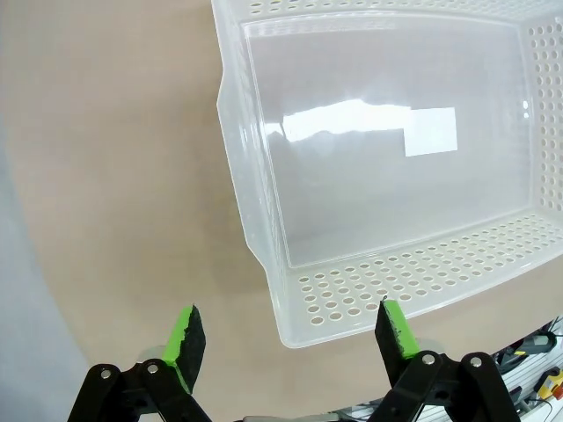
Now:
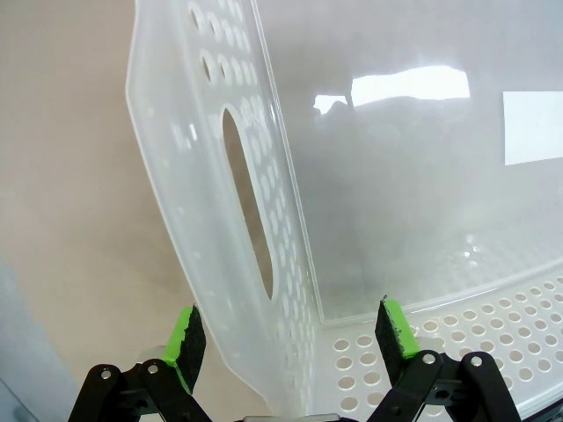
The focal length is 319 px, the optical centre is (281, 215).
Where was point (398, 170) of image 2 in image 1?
[335, 161]
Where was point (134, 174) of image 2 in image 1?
[167, 164]
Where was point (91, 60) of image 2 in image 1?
[142, 86]
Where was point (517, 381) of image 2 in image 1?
[430, 291]
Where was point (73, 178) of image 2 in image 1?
[118, 166]
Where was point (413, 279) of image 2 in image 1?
[350, 234]
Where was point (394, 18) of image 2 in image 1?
[332, 72]
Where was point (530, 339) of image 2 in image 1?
[439, 270]
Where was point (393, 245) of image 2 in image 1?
[334, 210]
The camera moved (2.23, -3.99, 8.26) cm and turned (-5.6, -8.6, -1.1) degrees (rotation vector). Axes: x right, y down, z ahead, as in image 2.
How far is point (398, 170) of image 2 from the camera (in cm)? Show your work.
Same point in image 1: (335, 161)
Lens distortion: too large to triangulate
Depth ≈ 13.2 cm
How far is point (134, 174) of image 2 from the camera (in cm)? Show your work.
Same point in image 1: (167, 164)
Lens distortion: too large to triangulate
Depth ≈ 13.9 cm
